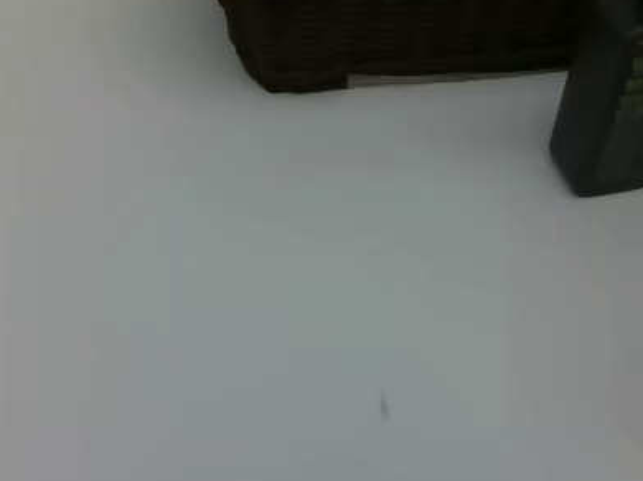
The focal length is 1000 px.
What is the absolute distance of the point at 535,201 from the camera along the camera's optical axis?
51.8cm

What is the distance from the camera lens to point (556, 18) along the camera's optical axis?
0.537 m

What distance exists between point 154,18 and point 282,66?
0.109 metres

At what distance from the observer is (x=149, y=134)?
1.787ft

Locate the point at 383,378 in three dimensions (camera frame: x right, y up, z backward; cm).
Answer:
(2.8, -6.1, -44.4)

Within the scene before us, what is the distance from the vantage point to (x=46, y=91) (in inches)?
22.24

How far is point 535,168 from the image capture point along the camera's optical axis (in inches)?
21.02

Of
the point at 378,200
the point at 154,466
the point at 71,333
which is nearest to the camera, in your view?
the point at 154,466

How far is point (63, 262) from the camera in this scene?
0.483m

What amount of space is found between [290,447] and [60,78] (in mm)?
272

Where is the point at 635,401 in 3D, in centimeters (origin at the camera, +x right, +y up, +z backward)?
(13.6, -7.0, -44.0)

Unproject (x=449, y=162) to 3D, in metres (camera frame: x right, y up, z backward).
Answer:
(0.067, 0.041, -0.536)

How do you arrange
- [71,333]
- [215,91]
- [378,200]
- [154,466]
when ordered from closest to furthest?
[154,466]
[71,333]
[378,200]
[215,91]

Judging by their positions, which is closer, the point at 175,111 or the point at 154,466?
the point at 154,466

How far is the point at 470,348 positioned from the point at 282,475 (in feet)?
0.350

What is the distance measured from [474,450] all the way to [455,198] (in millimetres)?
147

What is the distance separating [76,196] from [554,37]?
26.7 cm

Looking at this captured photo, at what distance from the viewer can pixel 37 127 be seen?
54.5 centimetres

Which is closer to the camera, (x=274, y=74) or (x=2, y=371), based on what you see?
(x=2, y=371)

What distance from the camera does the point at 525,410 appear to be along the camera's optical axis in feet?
1.428

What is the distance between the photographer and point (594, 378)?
1.468 feet

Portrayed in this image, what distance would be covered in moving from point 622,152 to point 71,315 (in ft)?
0.900

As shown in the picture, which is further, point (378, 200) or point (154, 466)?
point (378, 200)
